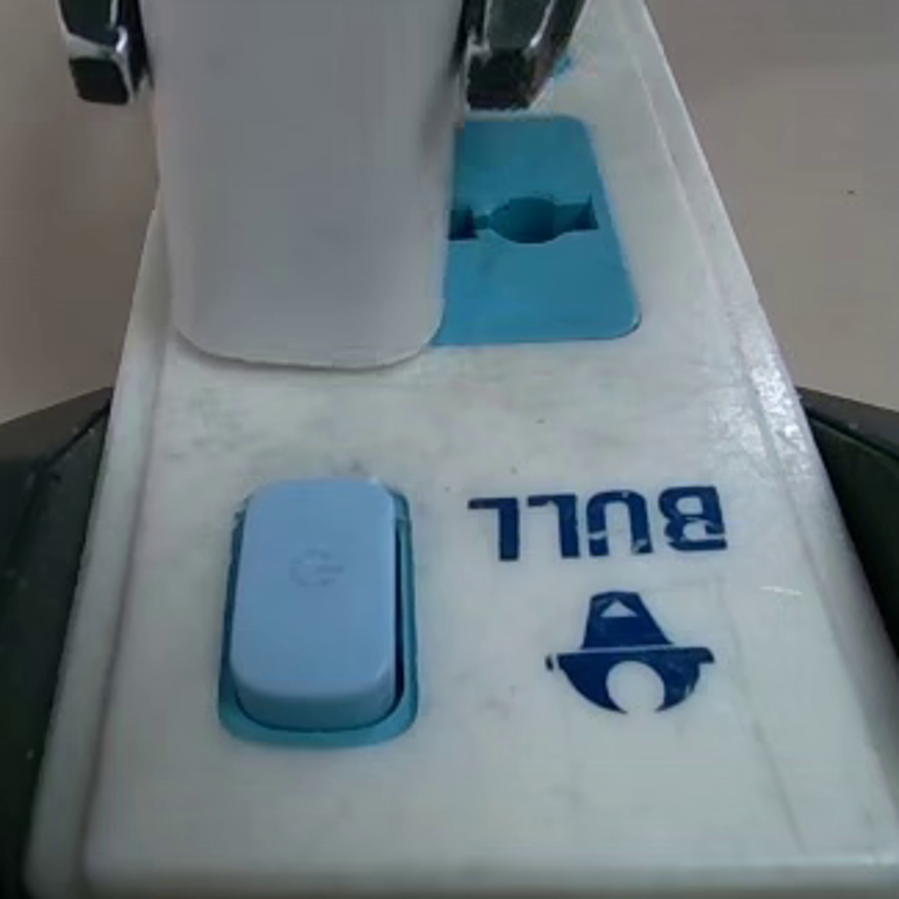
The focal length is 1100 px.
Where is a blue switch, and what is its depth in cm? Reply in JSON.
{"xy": [316, 571], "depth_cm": 7.5}
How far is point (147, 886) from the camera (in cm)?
6.4
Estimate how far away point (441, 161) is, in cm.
8.2
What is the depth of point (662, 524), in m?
0.08
